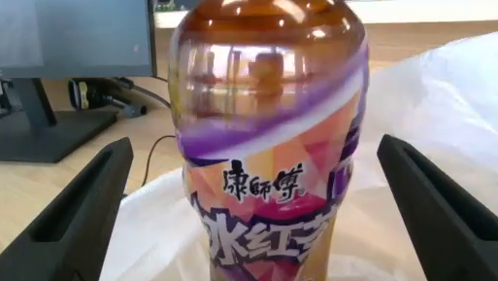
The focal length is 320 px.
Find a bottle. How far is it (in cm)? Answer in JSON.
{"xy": [269, 73], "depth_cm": 7.8}
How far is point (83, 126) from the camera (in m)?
0.522
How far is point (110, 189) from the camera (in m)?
0.099
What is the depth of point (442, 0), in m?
0.260
